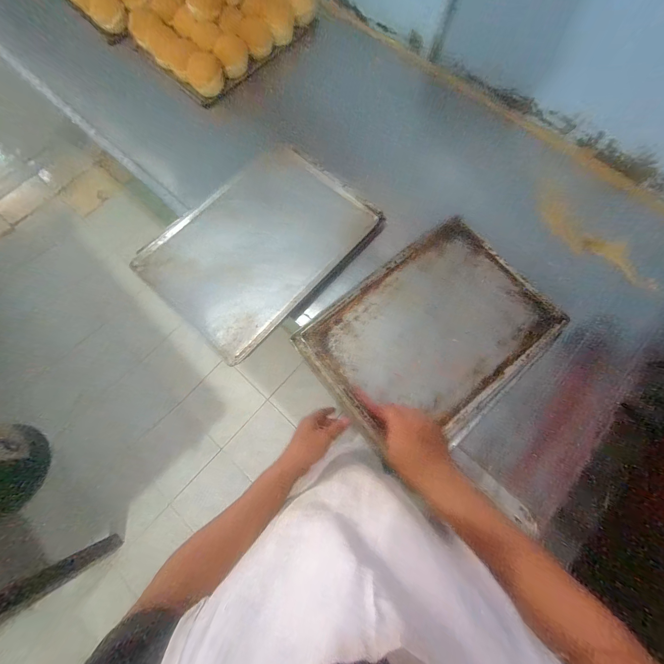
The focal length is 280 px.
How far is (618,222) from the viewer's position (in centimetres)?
65.7

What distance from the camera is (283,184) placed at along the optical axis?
66.3 centimetres

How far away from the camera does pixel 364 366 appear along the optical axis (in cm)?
56.9

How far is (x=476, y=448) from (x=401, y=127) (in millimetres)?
942

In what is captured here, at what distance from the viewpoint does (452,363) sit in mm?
562

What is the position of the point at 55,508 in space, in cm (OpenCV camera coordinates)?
(-123.0, 78.5, 124.7)

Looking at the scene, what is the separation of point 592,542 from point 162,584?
2.064 ft

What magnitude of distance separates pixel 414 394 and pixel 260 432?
40.07 inches

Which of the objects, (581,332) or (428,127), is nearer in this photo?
(581,332)

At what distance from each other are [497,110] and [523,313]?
2.029ft

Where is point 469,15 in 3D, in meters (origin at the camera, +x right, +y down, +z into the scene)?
(0.347, -0.800, 0.709)

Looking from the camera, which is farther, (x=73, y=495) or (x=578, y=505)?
(x=73, y=495)

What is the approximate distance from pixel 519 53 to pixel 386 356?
0.85 metres

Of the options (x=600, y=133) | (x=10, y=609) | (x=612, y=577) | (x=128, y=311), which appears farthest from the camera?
(x=128, y=311)

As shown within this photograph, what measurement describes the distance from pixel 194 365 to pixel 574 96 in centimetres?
161.7

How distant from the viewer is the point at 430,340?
57.4cm

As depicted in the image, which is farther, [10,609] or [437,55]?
[10,609]

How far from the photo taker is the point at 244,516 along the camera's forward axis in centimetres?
41.8

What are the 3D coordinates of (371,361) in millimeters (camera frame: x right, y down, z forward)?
(81, 60, 571)

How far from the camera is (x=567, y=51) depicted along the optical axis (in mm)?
667

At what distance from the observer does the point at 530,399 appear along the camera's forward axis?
0.56 meters

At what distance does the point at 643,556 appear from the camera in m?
0.38

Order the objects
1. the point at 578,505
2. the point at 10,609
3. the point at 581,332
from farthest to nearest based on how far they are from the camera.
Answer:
the point at 10,609
the point at 581,332
the point at 578,505
